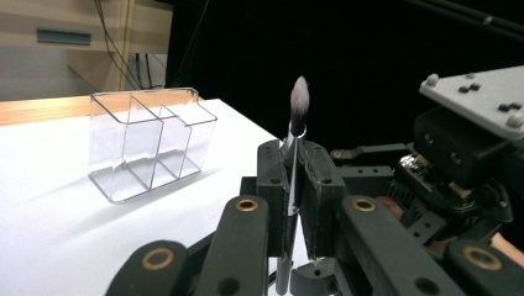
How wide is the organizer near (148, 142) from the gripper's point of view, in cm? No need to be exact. It's about 13 centimetres across.
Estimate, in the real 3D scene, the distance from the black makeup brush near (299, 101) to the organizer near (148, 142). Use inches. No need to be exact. About 9 inches apart.
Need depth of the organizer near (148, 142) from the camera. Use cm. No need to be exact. Roughly 27 centimetres.
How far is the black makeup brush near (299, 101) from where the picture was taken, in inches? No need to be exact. Estimated at 3 inches.
